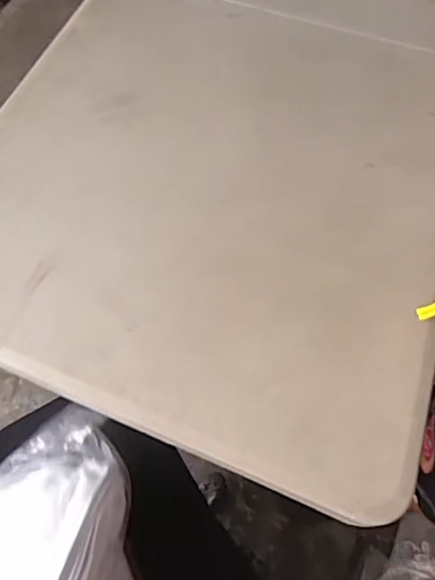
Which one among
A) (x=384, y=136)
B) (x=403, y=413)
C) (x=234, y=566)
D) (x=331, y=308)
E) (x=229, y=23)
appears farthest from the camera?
(x=234, y=566)

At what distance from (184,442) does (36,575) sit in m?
0.184

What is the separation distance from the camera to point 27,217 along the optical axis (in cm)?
59.0

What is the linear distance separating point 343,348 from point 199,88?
40.4cm

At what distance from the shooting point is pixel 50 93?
0.671 meters

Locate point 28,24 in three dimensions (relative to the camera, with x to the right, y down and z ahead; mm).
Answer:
(-766, -1074, 1887)

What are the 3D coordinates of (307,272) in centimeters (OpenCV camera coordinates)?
(10.3, -2.3, 58.7)

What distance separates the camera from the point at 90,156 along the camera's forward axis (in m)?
0.621

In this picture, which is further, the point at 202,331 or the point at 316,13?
the point at 316,13

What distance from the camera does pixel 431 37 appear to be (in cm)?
72.5

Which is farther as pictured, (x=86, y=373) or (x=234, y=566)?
(x=234, y=566)

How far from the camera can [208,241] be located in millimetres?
596

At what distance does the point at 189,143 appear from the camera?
2.118ft

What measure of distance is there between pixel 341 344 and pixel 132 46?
0.510 meters

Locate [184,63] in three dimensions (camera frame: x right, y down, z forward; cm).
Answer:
(-4.9, -33.4, 70.4)

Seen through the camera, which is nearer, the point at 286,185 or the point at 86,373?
the point at 86,373

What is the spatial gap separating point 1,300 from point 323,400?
355 mm

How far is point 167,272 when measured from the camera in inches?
22.88

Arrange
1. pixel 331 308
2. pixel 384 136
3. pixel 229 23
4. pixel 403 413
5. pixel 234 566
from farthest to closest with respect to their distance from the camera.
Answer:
pixel 234 566 → pixel 229 23 → pixel 384 136 → pixel 331 308 → pixel 403 413

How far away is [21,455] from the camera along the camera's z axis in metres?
0.635

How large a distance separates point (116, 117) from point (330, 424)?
454 mm

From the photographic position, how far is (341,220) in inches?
23.84

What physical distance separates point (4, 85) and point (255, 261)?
1.511 m
